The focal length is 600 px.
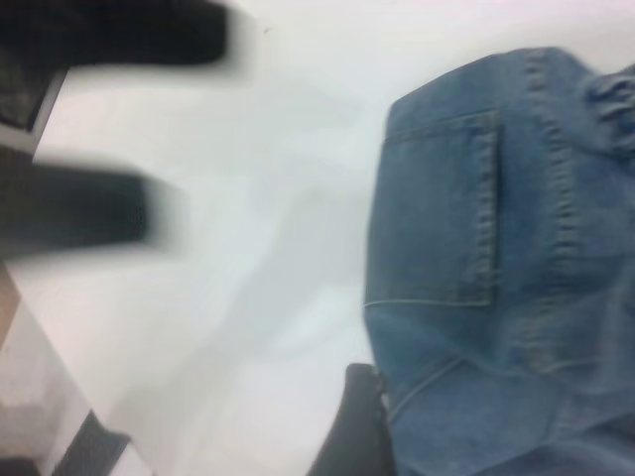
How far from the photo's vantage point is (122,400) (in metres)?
0.654

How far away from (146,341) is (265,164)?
0.792ft

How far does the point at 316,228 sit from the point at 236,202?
0.111m

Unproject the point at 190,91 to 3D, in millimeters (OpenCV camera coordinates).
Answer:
(-132, -166, 663)

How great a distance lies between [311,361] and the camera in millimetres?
483

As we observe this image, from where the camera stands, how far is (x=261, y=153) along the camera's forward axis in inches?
22.12

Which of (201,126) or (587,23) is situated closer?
(587,23)

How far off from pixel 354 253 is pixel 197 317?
0.204 m

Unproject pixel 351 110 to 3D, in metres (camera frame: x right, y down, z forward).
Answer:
(0.032, -0.108, 0.492)

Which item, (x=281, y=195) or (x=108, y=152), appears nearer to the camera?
(x=281, y=195)

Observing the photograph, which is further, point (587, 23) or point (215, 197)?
point (215, 197)

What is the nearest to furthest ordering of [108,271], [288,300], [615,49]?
1. [615,49]
2. [288,300]
3. [108,271]

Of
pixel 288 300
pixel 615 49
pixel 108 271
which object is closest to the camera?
pixel 615 49

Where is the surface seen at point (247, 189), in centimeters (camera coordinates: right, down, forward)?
(-6.1, -5.0, 56.7)

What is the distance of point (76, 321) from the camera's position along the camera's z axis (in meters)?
0.759

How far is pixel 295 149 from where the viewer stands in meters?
0.530

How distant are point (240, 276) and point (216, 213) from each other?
7.5cm

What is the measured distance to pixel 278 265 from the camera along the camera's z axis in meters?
0.523

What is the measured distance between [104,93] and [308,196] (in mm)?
427

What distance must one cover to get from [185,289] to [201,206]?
0.086m

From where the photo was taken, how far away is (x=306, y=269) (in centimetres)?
49.9

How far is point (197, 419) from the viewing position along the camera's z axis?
56.2 centimetres

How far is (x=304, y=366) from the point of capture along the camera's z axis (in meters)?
0.486
